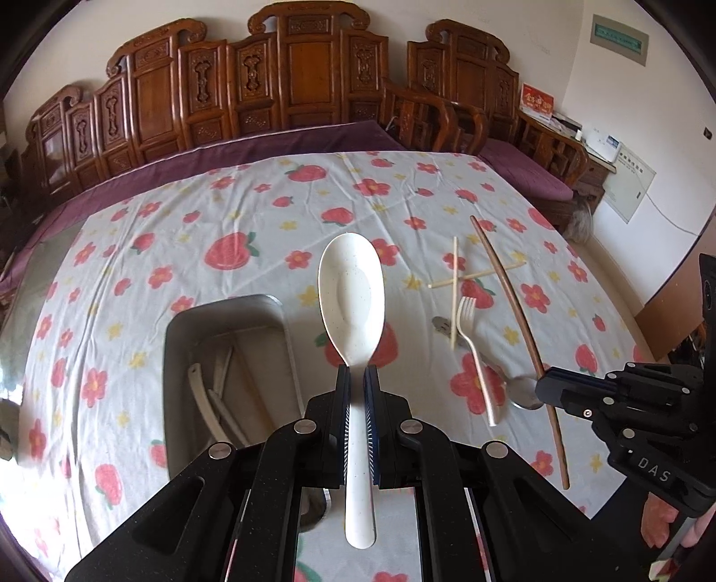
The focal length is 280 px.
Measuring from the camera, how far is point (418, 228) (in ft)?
1.37

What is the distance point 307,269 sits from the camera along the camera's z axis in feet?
1.14

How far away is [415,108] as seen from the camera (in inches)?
30.29

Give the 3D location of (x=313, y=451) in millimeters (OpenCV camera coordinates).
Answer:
(-13, 44, 73)

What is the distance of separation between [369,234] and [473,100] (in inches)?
51.19

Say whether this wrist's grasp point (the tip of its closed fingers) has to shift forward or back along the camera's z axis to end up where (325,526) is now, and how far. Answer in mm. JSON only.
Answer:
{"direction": "forward", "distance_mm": 47}

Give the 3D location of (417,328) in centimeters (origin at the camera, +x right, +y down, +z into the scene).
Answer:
(6.8, 2.7, 30.5)

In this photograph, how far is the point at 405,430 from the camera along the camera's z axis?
78 mm

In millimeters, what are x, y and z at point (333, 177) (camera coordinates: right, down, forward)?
(-48, -251, 500)

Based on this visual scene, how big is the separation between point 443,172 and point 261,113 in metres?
0.87

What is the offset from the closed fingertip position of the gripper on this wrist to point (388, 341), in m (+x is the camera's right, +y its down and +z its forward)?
(0.033, 0.005, 0.162)

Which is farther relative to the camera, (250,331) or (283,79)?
(283,79)

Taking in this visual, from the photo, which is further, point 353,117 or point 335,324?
point 353,117

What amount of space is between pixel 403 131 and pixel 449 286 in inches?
33.60

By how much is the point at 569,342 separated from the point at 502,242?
0.673 feet

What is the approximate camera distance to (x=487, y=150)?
3.159ft

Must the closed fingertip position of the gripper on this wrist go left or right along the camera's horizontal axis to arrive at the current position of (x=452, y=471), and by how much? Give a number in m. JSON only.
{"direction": "right", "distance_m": 0.025}

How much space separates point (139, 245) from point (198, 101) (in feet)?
3.02

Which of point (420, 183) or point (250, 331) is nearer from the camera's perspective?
point (250, 331)

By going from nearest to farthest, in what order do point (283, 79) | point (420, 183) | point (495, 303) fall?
1. point (495, 303)
2. point (420, 183)
3. point (283, 79)

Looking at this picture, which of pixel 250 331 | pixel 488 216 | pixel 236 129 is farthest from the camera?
pixel 236 129

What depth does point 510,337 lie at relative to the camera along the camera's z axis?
0.30 metres

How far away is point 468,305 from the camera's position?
32.7 centimetres

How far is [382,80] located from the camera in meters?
0.93

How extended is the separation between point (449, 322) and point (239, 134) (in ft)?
3.84

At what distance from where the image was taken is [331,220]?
0.41 meters

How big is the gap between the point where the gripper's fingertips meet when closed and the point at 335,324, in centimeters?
2.9
